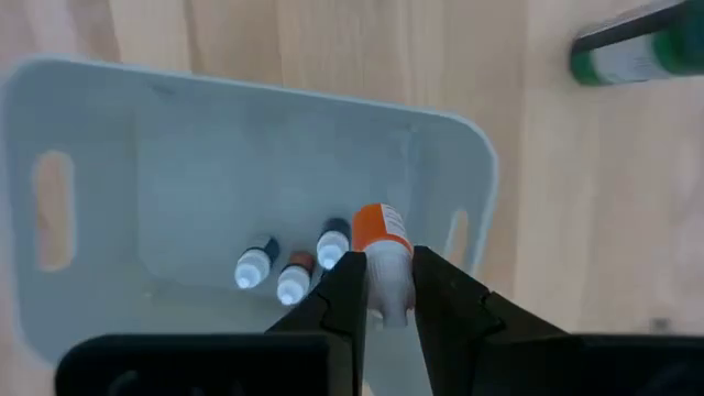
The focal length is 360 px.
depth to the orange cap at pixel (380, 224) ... 114 millimetres.
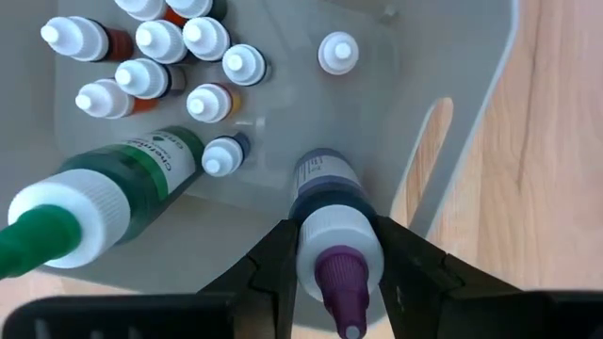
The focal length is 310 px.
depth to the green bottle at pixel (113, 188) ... 96 millimetres.
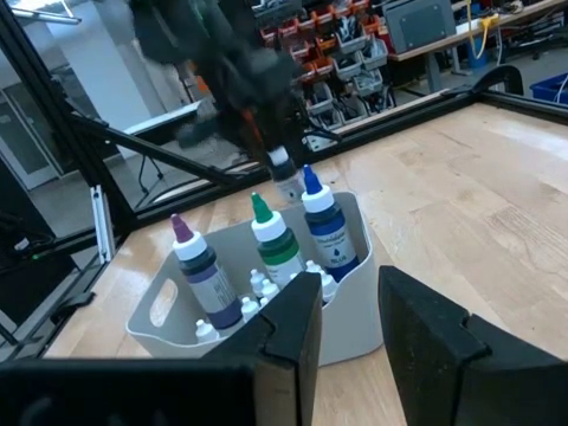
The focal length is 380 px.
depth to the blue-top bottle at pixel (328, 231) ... 340 millimetres.
